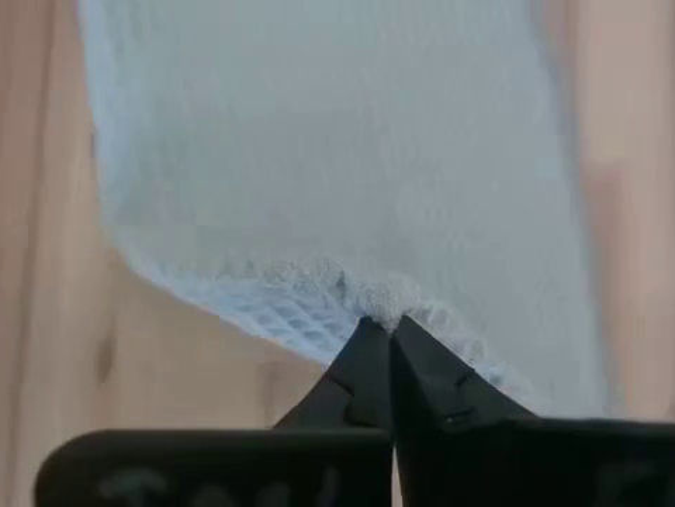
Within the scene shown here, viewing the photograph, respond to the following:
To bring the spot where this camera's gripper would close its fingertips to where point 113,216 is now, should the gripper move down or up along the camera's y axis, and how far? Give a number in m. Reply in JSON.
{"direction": "up", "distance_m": 0.032}

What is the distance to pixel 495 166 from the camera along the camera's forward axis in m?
0.197

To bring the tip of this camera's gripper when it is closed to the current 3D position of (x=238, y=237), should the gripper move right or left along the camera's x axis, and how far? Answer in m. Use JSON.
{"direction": "left", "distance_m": 0.044}

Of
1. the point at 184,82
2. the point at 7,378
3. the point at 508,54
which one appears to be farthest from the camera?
the point at 508,54

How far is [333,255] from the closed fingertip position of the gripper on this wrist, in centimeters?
6.4

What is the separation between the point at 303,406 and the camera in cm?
6.5

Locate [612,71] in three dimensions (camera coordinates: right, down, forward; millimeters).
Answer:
(138, -91, 228)

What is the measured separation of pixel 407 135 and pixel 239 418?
124mm

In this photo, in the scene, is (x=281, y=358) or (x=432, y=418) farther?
(x=281, y=358)

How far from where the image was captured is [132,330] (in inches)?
5.92

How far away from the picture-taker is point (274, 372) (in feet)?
0.538

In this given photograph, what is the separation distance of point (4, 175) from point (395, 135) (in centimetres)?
13.6

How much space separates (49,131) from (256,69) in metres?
0.073

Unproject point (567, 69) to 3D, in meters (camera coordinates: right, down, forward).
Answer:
(0.110, -0.088, 0.219)

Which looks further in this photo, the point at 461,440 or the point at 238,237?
the point at 238,237

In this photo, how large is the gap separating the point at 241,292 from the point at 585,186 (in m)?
0.168

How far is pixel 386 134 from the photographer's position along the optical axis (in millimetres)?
181

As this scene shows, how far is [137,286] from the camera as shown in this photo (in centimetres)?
15.2

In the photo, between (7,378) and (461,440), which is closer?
(461,440)

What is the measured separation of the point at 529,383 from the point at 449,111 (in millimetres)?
119

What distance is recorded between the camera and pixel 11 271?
0.141 meters

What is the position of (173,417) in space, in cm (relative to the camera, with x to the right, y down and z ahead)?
(-5.5, 5.5, 15.2)

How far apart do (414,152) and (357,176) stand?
0.089ft

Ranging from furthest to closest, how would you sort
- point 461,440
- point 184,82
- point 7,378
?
point 184,82 → point 7,378 → point 461,440

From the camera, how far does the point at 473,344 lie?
0.184m

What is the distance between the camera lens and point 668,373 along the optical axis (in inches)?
8.78

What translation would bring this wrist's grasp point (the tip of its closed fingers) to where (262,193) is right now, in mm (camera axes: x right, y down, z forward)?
(-37, -41, 55)
